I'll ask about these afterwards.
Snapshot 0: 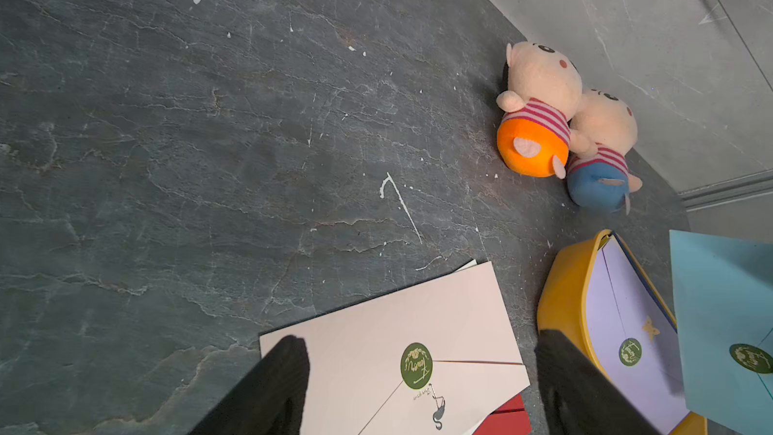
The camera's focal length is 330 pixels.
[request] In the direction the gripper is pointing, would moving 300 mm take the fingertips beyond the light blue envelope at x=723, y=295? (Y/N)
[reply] Y
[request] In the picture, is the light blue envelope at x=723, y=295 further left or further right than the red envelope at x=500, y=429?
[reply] right
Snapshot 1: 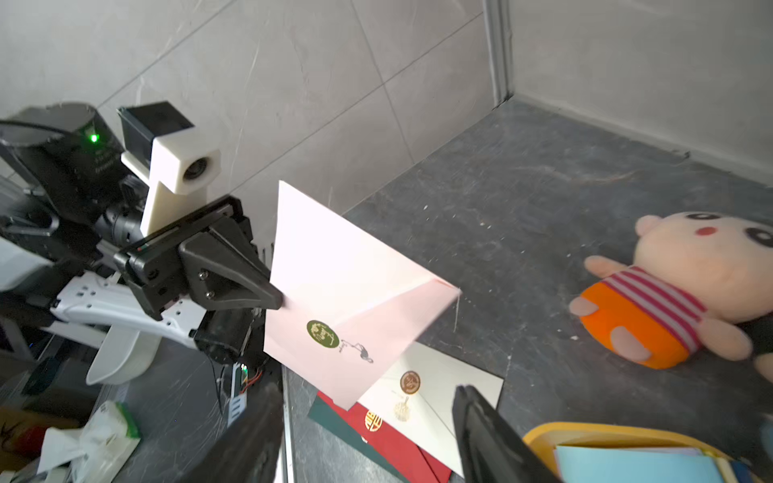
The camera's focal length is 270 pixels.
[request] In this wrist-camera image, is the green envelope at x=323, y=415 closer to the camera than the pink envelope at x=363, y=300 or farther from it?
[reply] farther
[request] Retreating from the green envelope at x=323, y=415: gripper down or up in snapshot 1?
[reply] up
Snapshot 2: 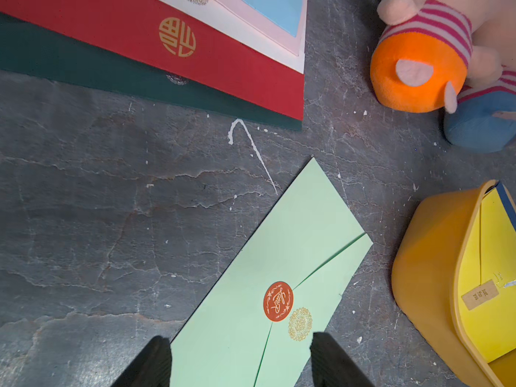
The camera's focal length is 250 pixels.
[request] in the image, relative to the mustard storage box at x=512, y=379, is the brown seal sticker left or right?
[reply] left
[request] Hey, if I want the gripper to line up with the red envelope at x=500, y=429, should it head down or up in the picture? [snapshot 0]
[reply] down
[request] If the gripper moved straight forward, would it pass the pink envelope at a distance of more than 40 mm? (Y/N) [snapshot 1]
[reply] N
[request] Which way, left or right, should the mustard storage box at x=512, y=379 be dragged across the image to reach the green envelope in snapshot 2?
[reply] left
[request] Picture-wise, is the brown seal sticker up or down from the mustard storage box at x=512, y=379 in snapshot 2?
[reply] up
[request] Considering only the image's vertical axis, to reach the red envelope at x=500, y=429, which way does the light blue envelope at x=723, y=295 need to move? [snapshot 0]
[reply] down
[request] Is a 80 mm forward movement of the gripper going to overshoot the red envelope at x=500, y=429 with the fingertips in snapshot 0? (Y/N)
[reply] N
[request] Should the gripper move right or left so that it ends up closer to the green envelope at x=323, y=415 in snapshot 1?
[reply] left
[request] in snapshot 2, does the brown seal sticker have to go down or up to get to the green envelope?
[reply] down
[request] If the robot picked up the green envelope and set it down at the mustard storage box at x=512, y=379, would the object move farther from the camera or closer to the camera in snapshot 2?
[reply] farther
